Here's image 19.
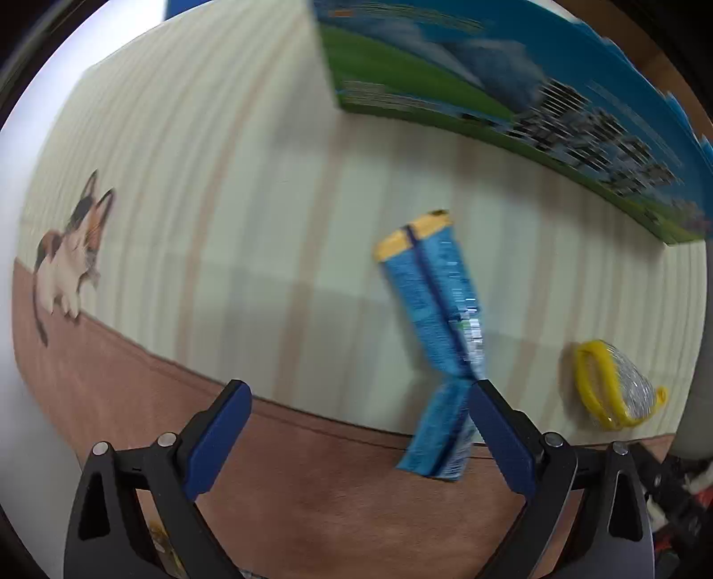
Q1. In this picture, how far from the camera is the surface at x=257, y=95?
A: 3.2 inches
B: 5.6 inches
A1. B

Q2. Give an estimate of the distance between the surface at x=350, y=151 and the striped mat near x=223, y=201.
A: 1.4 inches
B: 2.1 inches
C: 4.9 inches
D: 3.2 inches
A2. D

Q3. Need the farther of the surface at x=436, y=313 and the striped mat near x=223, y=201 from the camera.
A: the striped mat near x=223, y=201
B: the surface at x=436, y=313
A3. A

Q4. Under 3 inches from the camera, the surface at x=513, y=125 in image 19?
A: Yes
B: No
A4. B

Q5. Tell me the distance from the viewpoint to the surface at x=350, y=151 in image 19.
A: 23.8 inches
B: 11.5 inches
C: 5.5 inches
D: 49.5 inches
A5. C

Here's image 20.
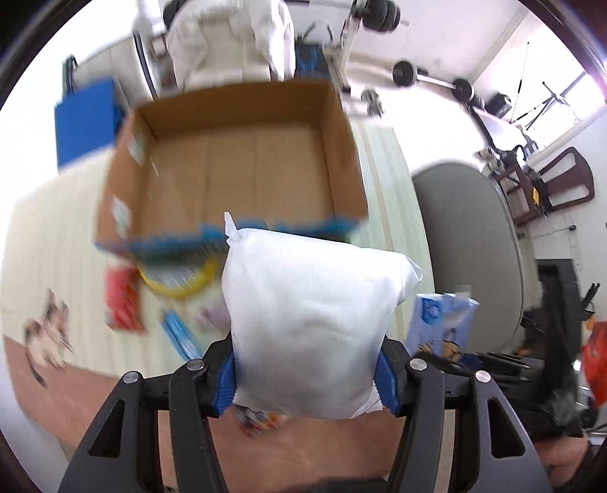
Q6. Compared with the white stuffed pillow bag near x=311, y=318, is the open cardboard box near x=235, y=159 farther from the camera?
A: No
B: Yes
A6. B

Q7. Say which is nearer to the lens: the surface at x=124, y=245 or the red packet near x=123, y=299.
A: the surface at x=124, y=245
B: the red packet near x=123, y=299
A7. A

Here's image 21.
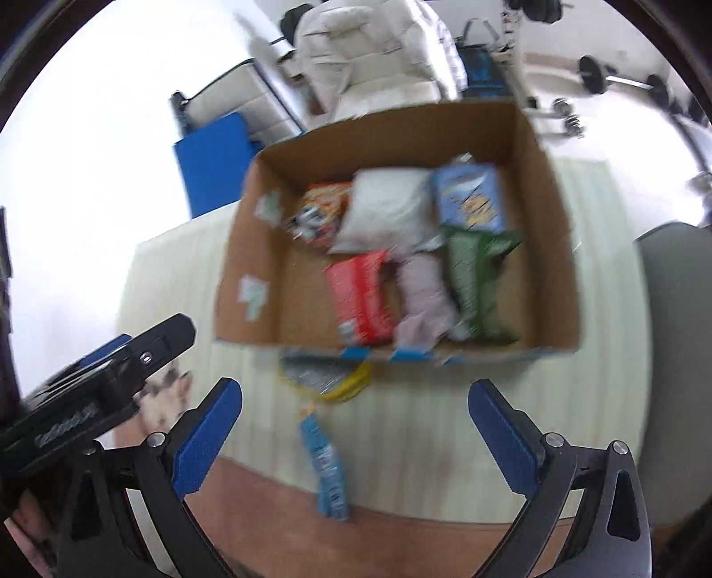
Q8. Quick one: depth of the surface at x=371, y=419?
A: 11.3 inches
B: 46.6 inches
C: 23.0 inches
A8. A

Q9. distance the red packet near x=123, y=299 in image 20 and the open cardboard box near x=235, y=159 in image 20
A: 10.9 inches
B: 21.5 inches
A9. A

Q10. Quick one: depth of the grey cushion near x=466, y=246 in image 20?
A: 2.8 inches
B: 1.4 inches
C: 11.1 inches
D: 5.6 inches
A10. C

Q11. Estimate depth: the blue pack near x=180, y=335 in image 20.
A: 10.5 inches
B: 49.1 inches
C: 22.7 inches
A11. A

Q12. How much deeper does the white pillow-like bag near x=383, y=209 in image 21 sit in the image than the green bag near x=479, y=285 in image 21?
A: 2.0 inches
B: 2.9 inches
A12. A

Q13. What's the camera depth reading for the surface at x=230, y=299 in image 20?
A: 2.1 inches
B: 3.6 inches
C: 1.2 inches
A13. B

